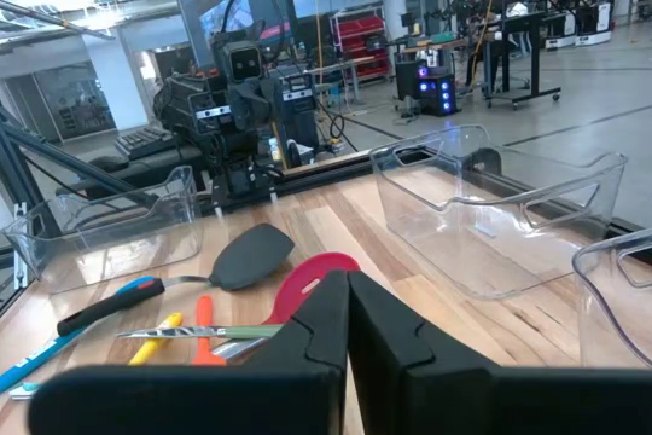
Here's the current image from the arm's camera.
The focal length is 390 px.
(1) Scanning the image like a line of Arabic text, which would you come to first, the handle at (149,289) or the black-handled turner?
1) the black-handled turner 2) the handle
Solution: 1) the black-handled turner
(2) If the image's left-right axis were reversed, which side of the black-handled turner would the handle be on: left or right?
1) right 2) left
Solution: 1) right
